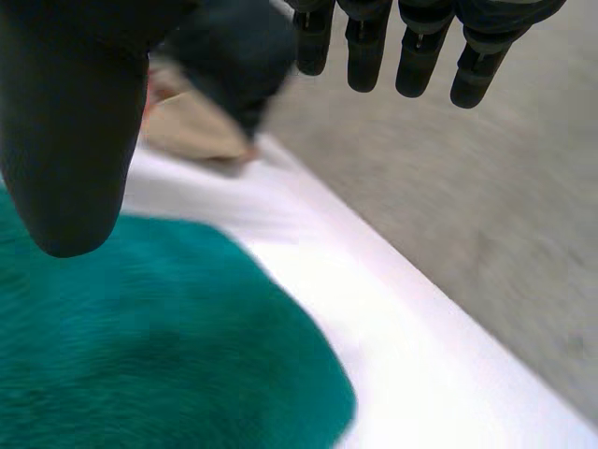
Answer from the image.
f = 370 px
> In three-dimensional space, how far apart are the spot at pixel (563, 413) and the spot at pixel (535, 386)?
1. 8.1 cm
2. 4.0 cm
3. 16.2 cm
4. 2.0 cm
2
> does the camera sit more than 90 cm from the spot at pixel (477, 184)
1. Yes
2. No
2
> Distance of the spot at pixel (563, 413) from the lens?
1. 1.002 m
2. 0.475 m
2
